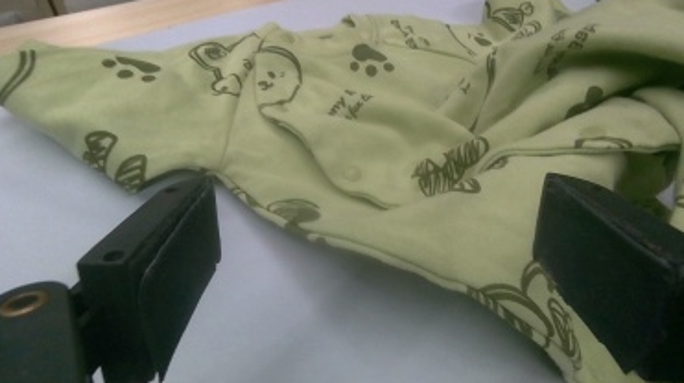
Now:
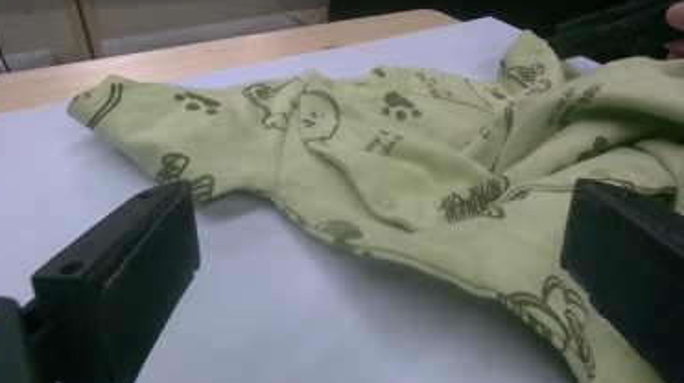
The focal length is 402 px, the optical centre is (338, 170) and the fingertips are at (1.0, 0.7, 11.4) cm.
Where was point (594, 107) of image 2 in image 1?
[588, 52]
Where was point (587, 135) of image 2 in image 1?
[578, 85]
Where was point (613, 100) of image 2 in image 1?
[609, 42]
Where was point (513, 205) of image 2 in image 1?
[490, 175]
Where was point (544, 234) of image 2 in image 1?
[525, 210]
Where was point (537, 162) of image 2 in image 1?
[521, 120]
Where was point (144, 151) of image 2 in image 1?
[64, 131]
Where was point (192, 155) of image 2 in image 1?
[121, 132]
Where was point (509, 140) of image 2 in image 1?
[491, 95]
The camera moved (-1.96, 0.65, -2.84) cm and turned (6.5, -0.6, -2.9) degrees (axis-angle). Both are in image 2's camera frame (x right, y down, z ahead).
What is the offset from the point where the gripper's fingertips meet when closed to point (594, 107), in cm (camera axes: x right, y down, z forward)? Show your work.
Same point in image 1: (588, 52)
Lens distortion: small
With the camera's turn undone = (588, 52) rotated by (-6.5, 0.6, 2.9) degrees = (592, 112)
Parallax in y = 112 − 107 = 5 px, too small to triangulate
Estimated depth ≈ 21.3 cm
Right of the camera = (x − centre x) × depth ÷ focal length = (594 − 338) × 21.3 ÷ 402 = 13.6 cm
Down from the camera = (y − centre y) × depth ÷ focal length = (107 − 170) × 21.3 ÷ 402 = -3.3 cm
Offset = (right, down, depth) − fingertips = (13.6, -3.3, 21.3) − (1.0, 0.7, 11.4) = (12.6, -4.0, 9.9) cm
Between the fingers? no
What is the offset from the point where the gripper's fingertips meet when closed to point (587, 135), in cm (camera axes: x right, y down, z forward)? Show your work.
Same point in image 1: (578, 85)
Lens distortion: small
With the camera's turn undone = (578, 85) rotated by (-6.5, 0.6, 2.9) degrees = (583, 143)
Parallax in y = 143 − 135 = 8 px, too small to triangulate
Estimated depth ≈ 21.2 cm
Right of the camera ≈ 13.3 cm
Down from the camera ≈ -1.9 cm
Offset = (right, down, depth) − fingertips = (13.3, -1.9, 21.2) − (1.0, 0.7, 11.4) = (12.3, -2.6, 9.8) cm
Between the fingers? no
